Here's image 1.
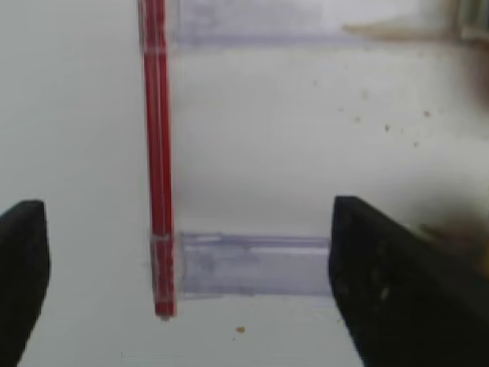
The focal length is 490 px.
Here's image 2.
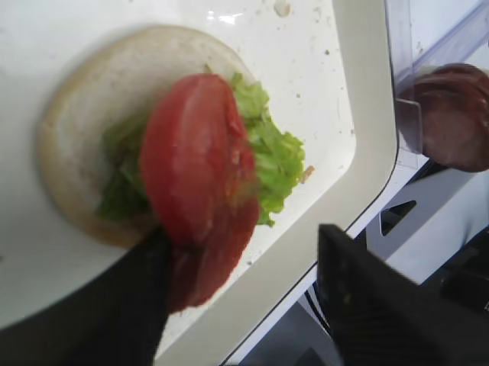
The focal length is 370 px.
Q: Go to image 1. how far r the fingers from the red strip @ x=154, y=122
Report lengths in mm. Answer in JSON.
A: {"result_mm": 119}
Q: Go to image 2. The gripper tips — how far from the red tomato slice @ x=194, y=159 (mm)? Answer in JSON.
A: {"result_mm": 40}
